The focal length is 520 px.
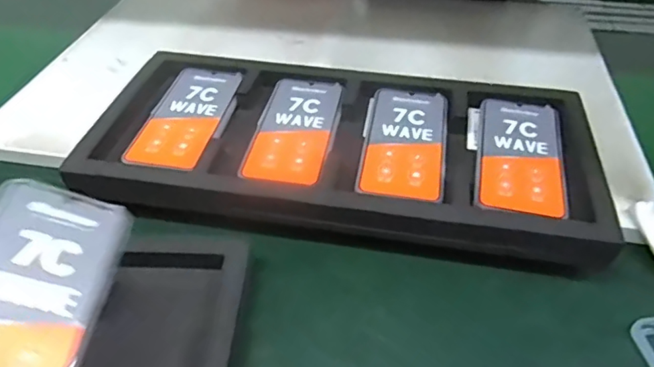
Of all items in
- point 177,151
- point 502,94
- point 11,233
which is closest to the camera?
point 11,233

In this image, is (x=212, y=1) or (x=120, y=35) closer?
(x=120, y=35)

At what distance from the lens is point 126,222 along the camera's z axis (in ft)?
1.177

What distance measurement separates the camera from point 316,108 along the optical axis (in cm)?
55.5

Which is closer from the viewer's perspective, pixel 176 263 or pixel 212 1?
pixel 176 263

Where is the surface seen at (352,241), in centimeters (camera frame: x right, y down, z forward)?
(2.2, 5.0, 45.6)

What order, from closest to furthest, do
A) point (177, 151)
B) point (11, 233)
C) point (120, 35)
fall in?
point (11, 233) → point (177, 151) → point (120, 35)

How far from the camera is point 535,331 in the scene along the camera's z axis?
402 mm

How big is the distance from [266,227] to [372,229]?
0.310 ft

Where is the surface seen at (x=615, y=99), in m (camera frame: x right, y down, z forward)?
(0.332, -0.097, 0.603)

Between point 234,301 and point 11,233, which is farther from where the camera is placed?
point 234,301

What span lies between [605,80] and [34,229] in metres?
0.618

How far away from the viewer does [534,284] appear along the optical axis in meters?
0.427

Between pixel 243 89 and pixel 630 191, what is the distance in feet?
1.313

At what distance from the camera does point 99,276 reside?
13.25 inches

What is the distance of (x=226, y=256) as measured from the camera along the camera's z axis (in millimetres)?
428

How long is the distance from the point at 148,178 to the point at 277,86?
191 millimetres

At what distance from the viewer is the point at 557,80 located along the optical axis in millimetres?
635

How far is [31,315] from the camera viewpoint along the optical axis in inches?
12.13

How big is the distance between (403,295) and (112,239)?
0.225 metres

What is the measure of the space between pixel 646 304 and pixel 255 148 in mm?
365

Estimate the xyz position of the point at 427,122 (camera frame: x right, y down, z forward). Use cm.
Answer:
(10.2, -6.2, 53.3)

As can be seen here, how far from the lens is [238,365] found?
393mm
